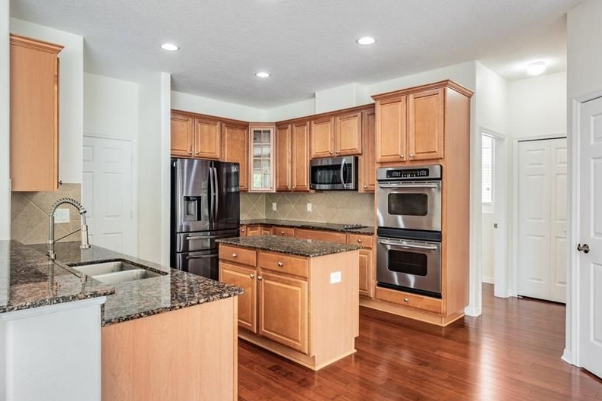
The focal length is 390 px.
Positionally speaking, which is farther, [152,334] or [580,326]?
[580,326]

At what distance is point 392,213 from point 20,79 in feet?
11.6

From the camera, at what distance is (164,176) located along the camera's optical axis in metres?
4.58

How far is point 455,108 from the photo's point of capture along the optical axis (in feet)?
13.1

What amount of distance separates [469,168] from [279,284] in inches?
101

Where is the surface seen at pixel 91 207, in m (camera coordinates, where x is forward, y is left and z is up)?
(4.63, 2.51, -0.08)

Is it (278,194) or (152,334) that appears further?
(278,194)

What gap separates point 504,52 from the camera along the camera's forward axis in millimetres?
3949

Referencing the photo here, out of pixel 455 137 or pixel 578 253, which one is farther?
pixel 455 137

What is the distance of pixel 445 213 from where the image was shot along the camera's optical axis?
12.9ft

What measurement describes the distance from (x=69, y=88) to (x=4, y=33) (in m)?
0.86

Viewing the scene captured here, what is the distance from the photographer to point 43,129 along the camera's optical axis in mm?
2847

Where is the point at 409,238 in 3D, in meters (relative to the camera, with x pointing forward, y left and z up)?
(4.18, -1.17, -0.40)

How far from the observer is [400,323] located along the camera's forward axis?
13.2ft

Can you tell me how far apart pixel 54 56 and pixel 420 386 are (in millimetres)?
3575

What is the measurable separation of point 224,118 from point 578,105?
4188 mm

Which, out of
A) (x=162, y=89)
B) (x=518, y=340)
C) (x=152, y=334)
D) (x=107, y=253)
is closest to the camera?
(x=152, y=334)

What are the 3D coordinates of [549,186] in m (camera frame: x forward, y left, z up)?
(4.74, -3.04, 0.17)

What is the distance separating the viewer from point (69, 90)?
3429mm

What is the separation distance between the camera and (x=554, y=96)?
466 centimetres

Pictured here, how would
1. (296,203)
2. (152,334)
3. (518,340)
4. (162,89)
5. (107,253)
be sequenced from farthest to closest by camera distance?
(296,203) > (162,89) > (518,340) > (107,253) > (152,334)

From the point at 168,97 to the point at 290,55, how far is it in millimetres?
1650

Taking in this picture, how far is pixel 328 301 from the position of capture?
3052mm
